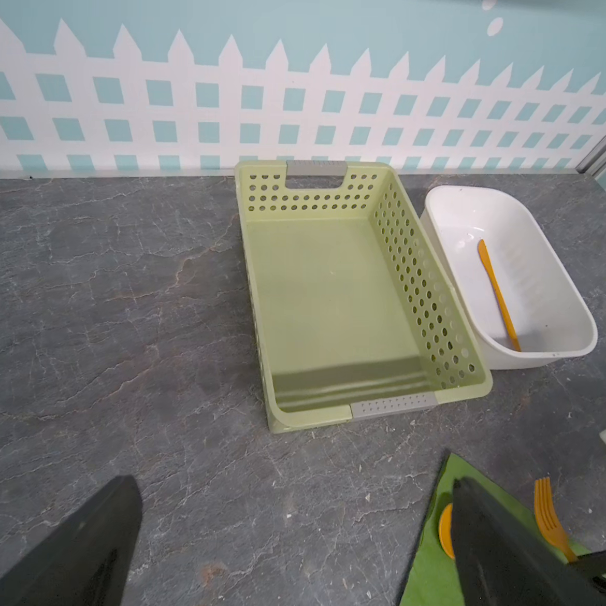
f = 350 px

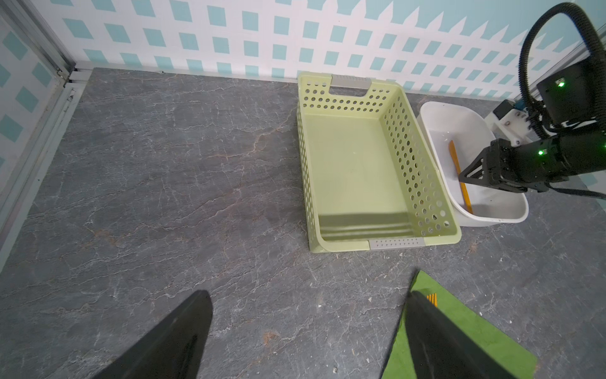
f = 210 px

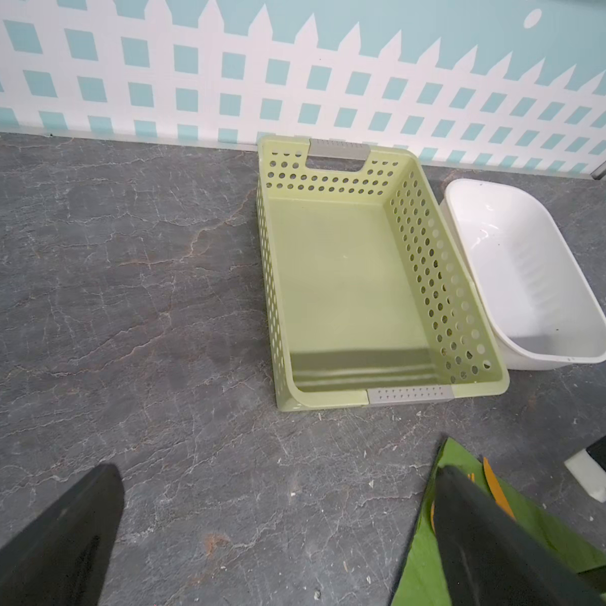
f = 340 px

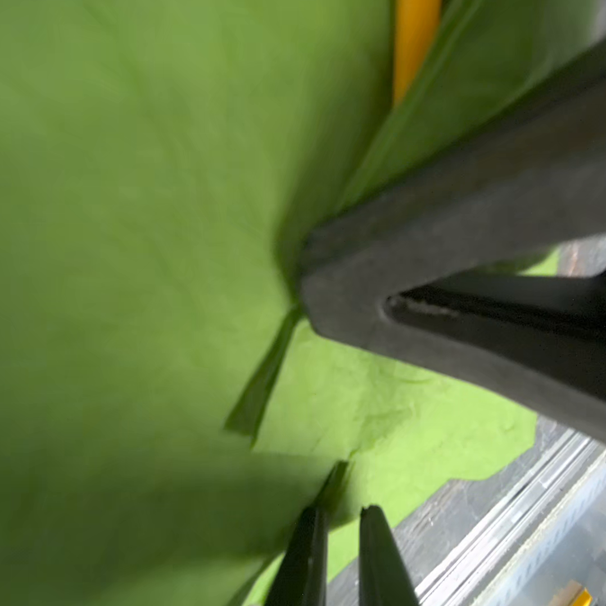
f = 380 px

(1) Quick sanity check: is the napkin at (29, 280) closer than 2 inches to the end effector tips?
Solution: No.
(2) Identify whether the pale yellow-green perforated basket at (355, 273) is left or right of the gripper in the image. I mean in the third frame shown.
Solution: right
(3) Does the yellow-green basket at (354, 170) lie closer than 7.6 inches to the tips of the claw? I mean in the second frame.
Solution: No.
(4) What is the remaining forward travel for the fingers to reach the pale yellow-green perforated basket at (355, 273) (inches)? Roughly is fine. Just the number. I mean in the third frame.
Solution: 13
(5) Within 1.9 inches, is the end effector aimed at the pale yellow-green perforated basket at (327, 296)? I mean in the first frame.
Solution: No.
